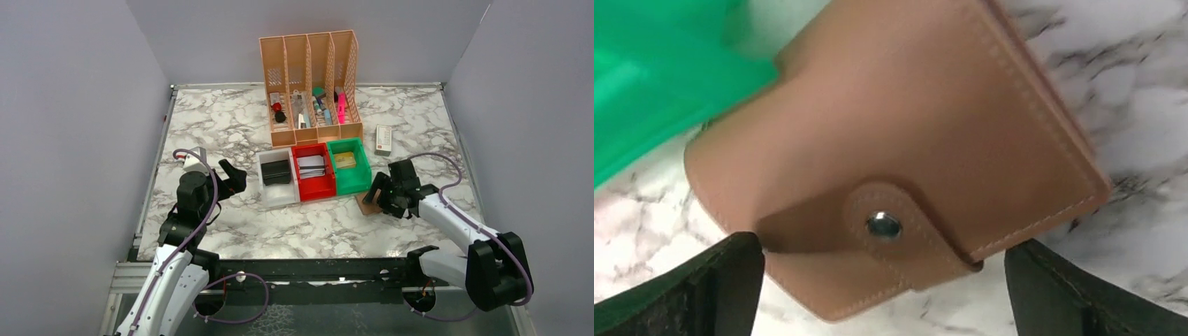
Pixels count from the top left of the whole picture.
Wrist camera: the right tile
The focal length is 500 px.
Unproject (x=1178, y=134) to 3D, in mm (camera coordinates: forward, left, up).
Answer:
(119, -70, 8)

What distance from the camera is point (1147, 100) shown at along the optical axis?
118 millimetres

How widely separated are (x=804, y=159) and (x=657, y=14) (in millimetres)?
47

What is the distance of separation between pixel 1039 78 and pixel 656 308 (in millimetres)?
88

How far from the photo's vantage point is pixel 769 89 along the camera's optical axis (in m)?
0.128

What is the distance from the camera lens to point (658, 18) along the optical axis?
10.9 cm

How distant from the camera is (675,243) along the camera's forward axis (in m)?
0.207

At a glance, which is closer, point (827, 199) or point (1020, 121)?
point (1020, 121)

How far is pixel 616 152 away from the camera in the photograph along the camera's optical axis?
142 mm

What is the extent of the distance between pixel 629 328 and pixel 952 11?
8.3 cm

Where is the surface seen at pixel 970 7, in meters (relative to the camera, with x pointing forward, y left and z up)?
(0.102, -0.016, 0.032)

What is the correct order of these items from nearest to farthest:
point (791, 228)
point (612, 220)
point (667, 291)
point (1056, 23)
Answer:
1. point (667, 291)
2. point (1056, 23)
3. point (791, 228)
4. point (612, 220)

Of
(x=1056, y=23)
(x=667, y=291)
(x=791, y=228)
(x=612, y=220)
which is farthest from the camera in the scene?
(x=612, y=220)

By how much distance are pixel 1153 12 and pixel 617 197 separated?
20.2cm

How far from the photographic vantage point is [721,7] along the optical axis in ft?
0.423

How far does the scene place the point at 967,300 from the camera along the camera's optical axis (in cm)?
16.5

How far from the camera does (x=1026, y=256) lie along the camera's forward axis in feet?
0.404

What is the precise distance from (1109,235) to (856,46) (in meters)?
0.086

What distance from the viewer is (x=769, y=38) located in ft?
0.482

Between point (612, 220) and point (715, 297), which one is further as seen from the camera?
point (612, 220)

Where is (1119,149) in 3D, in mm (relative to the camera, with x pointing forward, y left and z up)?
(126, -58, 5)

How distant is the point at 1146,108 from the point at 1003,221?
0.044 metres

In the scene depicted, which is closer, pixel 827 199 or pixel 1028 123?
pixel 1028 123
